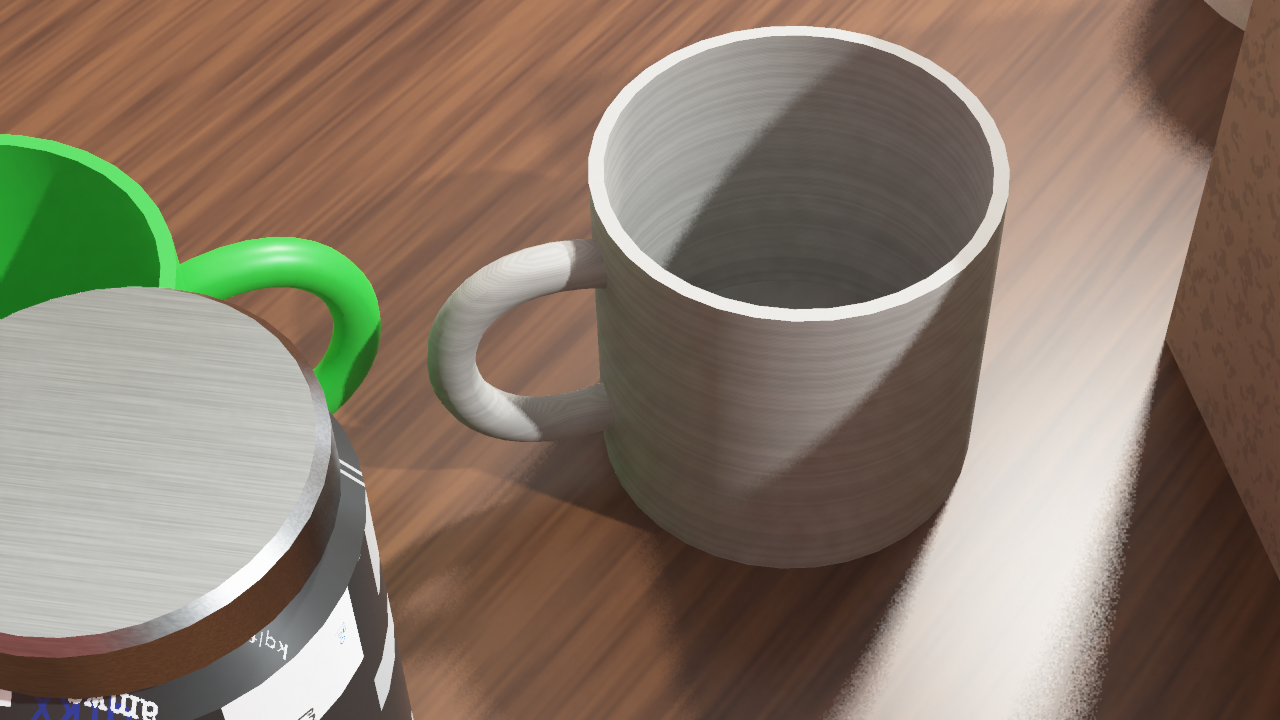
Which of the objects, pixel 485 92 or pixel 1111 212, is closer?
pixel 1111 212

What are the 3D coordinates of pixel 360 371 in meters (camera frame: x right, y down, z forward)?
(-0.059, 0.002, 0.433)

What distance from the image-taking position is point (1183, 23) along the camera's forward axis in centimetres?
54.7

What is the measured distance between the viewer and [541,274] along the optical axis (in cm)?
40.0

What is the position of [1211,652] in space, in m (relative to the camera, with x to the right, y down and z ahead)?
(0.117, 0.060, 0.422)

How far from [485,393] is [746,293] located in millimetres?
85

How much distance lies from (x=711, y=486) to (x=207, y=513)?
144 mm

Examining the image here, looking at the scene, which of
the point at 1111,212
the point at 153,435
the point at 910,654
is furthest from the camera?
the point at 1111,212

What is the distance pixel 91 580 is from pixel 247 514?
0.024m

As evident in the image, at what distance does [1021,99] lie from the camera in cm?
53.0

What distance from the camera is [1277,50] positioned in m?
0.393

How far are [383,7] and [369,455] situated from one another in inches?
6.05

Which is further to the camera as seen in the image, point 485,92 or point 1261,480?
point 485,92

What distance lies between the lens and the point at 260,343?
1.057 ft

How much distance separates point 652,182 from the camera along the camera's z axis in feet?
1.450

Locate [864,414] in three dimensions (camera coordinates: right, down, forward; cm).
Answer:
(4.4, 1.1, 40.0)

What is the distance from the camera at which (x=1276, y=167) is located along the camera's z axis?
402mm

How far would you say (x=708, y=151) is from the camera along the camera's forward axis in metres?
0.448

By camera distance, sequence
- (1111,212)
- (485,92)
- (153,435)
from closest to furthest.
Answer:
(153,435) → (1111,212) → (485,92)

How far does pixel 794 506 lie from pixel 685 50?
0.317 feet

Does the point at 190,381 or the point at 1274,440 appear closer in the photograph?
the point at 190,381

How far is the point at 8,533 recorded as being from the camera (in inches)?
11.79

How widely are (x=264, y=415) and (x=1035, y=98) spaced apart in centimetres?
27.9
